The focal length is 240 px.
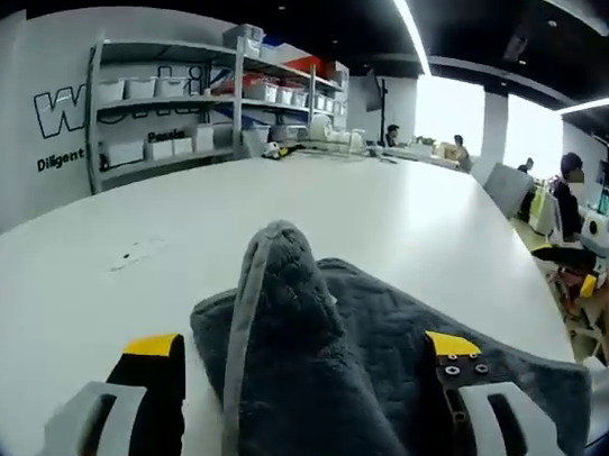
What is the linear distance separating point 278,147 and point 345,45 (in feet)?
13.958

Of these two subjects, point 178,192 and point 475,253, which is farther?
point 178,192

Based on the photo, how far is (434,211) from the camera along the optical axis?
0.528 metres

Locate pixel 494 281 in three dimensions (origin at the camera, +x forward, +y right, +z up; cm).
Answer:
(25.6, 27.7, -7.5)

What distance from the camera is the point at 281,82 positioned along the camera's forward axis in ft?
11.548

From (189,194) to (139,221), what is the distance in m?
0.184

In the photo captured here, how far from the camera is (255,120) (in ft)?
10.886

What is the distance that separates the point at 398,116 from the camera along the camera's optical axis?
5.464 meters

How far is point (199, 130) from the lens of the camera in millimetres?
2209

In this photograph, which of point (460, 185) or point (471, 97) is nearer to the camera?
point (460, 185)

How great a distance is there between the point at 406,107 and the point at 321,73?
7.949 ft

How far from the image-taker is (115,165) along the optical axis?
1.565 metres

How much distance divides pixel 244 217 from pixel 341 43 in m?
4.870

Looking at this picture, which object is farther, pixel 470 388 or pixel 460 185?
pixel 460 185

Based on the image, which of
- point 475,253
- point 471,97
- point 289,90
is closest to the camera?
point 475,253

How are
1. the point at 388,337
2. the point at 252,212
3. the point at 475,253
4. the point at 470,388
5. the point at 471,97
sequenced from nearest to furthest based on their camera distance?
the point at 470,388 → the point at 388,337 → the point at 475,253 → the point at 252,212 → the point at 471,97

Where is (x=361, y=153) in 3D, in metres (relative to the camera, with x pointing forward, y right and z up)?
(1.353, 0.341, 0.449)

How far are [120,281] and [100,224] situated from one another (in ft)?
0.892

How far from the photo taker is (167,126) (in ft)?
7.200

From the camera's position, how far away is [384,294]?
8.24 inches

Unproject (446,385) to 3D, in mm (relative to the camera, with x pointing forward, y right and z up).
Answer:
(65, 56, -61)

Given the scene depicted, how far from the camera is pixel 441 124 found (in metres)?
4.930

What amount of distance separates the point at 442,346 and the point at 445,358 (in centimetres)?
1.0
